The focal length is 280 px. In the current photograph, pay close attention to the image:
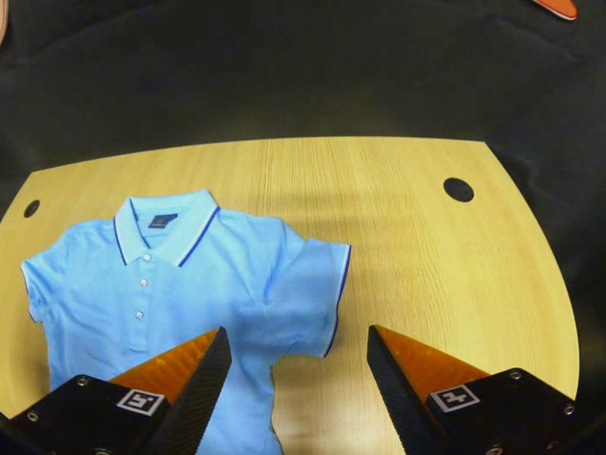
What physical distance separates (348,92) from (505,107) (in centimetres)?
28.0

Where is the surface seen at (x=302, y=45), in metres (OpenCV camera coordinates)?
(0.001, -0.248, 0.266)

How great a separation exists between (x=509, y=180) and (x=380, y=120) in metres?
0.260

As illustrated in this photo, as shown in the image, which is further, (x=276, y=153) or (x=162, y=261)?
(x=276, y=153)

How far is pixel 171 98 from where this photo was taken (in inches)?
13.25

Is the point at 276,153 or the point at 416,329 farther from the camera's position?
the point at 276,153

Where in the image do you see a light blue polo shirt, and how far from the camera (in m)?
[170,286], 0.291 m

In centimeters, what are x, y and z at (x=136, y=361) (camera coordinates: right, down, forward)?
(-17.8, 16.8, 22.7)

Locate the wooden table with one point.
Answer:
(429,260)

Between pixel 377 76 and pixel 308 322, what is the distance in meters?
0.357

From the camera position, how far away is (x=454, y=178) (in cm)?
38.4

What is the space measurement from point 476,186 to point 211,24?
17.89 inches

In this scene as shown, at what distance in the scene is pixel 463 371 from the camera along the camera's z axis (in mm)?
87

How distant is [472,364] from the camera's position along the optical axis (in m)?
0.222

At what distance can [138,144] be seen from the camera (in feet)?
1.408

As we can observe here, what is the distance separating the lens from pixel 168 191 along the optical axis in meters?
0.392

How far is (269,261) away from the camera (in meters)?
0.310

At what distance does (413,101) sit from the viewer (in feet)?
1.168
